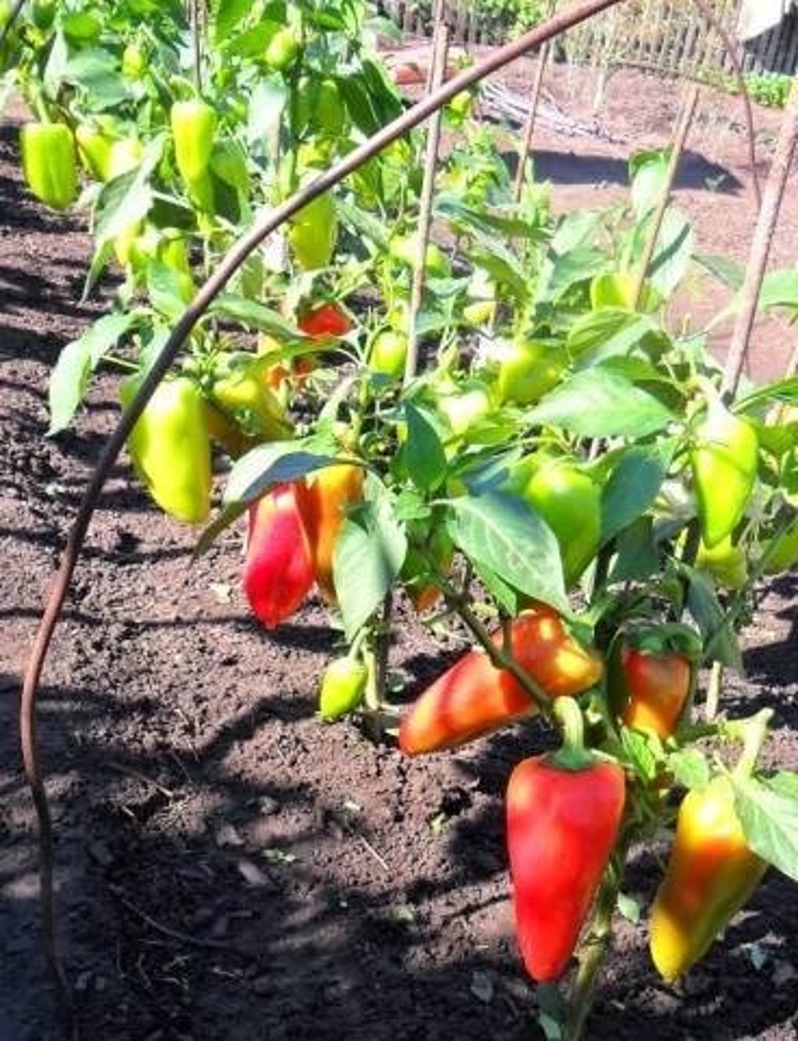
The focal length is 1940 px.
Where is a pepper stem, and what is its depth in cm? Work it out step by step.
Pixel: (751, 740)
Edges: (740, 775), (762, 710)
Apparent size = √((762 − 740)² + (775 − 710)²) = 69 px
Physical size ≈ 4.0 cm
Distance from the camera = focal length × physical size ÷ apparent size = 1940 × 4.0 ÷ 69 = 112.5 cm
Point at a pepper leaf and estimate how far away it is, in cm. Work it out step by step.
Pixel: (367, 556)
Edges: (352, 638), (380, 484)
Apparent size = √((380 − 352)² + (638 − 484)²) = 157 px
Physical size ≈ 8.8 cm
Distance from the camera = focal length × physical size ÷ apparent size = 1940 × 8.8 ÷ 157 = 108.7 cm
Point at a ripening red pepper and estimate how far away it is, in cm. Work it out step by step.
Pixel: (560, 846)
Edges: (541, 981), (577, 705)
Apparent size = √((577 − 541)² + (981 − 705)²) = 278 px
Physical size ≈ 16.3 cm
Distance from the camera = focal length × physical size ÷ apparent size = 1940 × 16.3 ÷ 278 = 113.7 cm
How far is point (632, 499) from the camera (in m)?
1.074
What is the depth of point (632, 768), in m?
1.164
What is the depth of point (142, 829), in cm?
152.8
